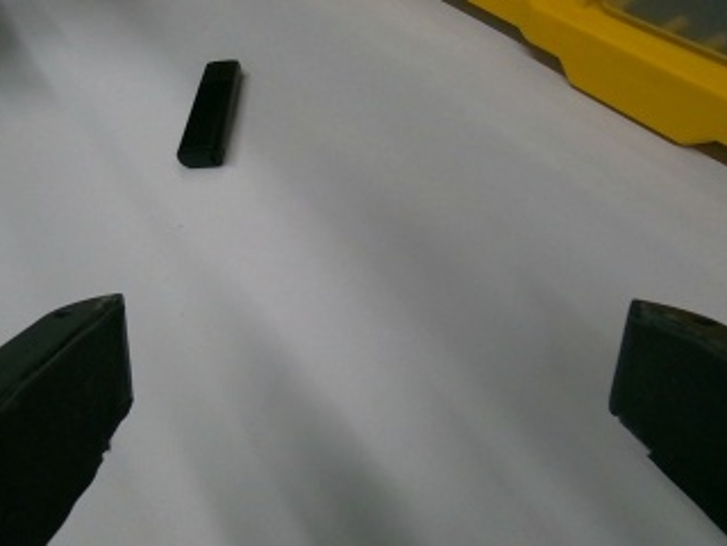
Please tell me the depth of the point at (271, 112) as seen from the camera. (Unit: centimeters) Around 21.4 centimeters
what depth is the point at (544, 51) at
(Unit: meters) Around 0.224 meters
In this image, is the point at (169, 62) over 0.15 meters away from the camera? Yes
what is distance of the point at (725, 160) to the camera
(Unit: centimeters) Around 18.4 centimeters
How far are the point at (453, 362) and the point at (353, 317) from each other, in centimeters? Around 3.4 centimeters
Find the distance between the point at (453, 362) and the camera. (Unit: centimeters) Around 14.8 centimeters
